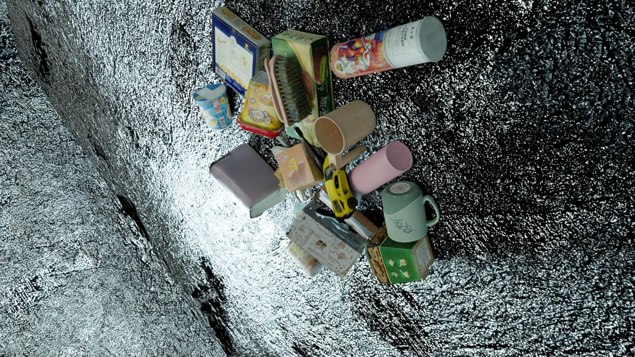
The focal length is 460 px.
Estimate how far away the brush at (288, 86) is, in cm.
94.8
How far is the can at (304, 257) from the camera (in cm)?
137.5
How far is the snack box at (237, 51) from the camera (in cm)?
114.5
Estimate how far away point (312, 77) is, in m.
0.971
